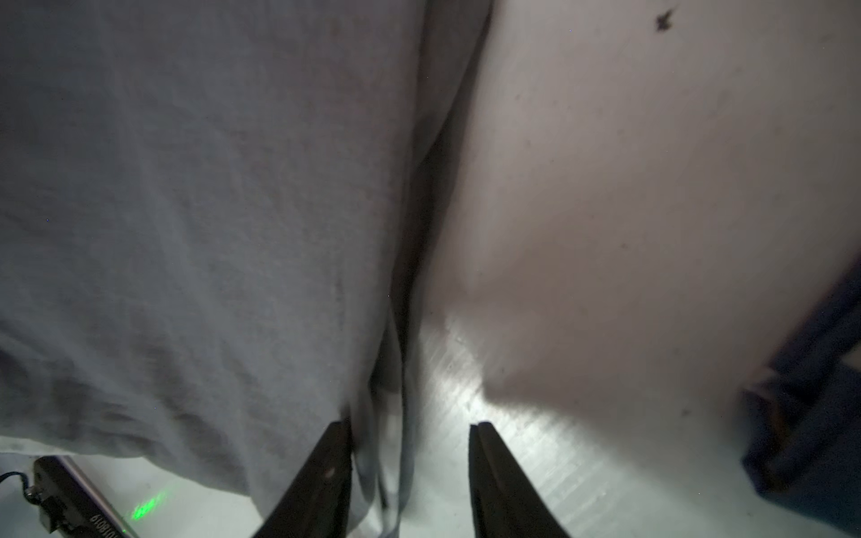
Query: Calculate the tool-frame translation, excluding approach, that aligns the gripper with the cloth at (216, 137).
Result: The in-plane displacement from the gripper axis to the cloth at (216, 137) amounts to 0.062 metres left and 0.080 metres up.
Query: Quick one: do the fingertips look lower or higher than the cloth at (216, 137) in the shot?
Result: In the shot, the fingertips appear lower than the cloth at (216, 137).
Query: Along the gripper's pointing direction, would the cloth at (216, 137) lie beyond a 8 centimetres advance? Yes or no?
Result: no
